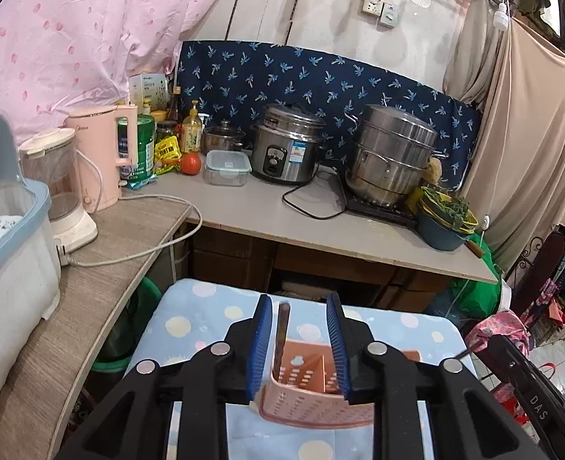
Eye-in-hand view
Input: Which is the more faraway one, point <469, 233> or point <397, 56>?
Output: Point <397, 56>.
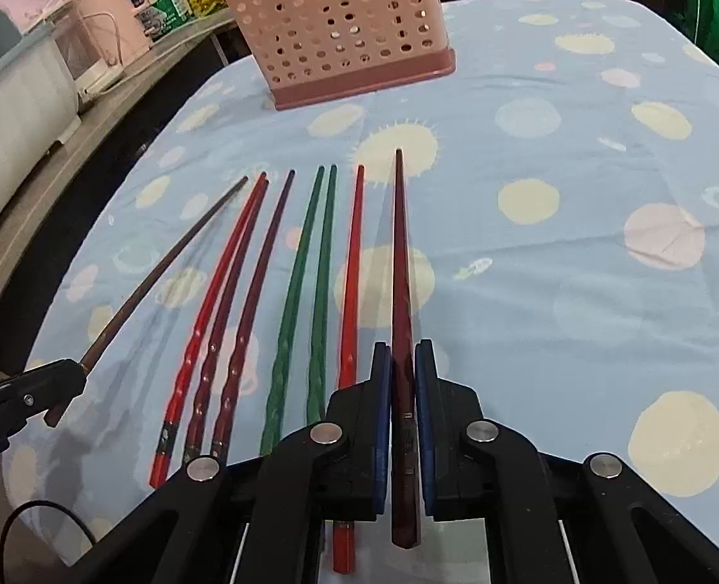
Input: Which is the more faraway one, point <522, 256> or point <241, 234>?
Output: Point <241, 234>.
